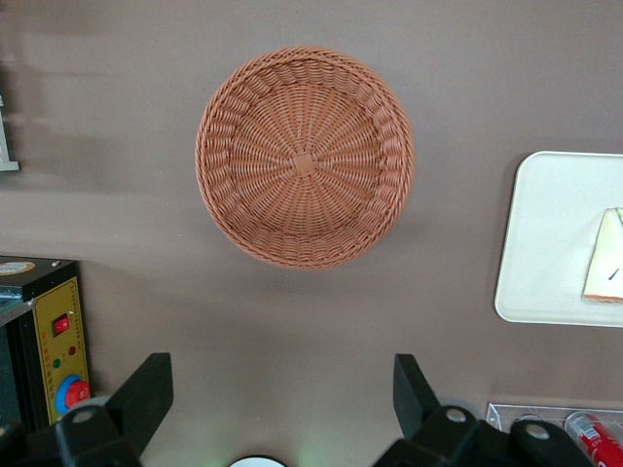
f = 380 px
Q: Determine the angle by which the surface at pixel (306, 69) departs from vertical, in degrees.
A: 31 degrees.
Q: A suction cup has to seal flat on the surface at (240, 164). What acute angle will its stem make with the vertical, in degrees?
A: 6 degrees.
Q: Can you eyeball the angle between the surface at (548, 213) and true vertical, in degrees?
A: 89 degrees.
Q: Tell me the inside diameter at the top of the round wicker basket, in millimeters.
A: 274 mm.
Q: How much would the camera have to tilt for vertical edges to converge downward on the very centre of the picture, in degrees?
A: 14 degrees.
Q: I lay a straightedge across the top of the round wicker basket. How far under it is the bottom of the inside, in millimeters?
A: 48 mm.
